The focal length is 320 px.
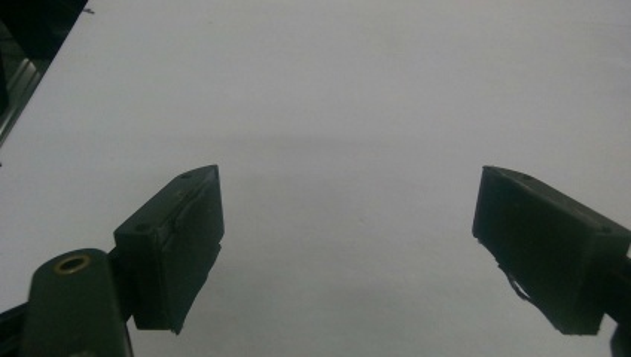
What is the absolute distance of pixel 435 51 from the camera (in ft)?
0.754

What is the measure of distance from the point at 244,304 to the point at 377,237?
6.0cm

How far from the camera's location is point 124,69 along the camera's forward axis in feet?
0.594

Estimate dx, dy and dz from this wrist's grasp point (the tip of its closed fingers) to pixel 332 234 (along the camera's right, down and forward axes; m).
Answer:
(-0.002, 0.016, 0.024)

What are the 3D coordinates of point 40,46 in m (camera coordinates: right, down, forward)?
(-0.870, -0.418, 1.016)

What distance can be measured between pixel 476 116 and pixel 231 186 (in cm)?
14.9

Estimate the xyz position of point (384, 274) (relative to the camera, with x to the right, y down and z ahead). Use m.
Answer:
(0.028, 0.039, 0.130)

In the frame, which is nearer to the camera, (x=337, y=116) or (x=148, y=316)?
(x=148, y=316)

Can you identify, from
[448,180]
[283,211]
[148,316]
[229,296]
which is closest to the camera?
[148,316]

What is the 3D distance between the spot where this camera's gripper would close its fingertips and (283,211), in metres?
0.037

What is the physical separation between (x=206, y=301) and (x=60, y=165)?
3.63 inches

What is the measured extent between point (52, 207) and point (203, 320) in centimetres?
7.9

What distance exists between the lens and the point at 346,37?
225mm

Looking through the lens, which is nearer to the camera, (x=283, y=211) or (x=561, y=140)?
(x=283, y=211)

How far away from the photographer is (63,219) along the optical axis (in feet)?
0.420

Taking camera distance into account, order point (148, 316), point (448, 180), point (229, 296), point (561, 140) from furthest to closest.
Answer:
1. point (561, 140)
2. point (448, 180)
3. point (229, 296)
4. point (148, 316)

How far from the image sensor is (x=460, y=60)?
0.227 metres

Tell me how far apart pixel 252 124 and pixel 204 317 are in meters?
0.095

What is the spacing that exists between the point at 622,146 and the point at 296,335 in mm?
221

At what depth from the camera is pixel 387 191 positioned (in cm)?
15.4

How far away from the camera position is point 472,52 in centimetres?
23.5

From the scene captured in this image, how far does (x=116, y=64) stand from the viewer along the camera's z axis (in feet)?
0.599

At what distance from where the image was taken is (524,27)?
0.879ft

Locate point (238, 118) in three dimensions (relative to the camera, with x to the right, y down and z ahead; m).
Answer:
(-0.040, -0.032, 0.170)

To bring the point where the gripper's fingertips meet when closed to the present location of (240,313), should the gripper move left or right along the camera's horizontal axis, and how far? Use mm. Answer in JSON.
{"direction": "left", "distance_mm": 37}

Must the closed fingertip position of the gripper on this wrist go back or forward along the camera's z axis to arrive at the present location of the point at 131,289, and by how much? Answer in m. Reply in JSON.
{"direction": "back", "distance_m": 0.051}

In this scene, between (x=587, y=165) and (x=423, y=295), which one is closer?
(x=423, y=295)
